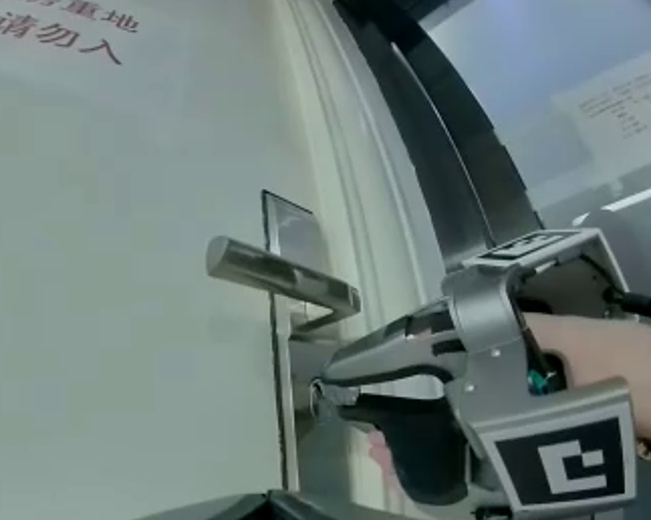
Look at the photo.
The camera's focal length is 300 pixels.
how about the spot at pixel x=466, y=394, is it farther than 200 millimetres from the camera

no

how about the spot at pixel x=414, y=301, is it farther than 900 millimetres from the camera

no

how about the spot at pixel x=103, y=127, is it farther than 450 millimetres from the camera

no

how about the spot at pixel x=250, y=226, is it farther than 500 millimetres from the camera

no

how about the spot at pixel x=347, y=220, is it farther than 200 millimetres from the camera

yes

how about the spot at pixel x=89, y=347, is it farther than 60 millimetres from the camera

yes

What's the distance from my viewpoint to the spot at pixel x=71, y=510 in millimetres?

85 millimetres

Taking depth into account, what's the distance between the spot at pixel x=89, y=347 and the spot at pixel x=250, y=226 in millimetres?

176 millimetres

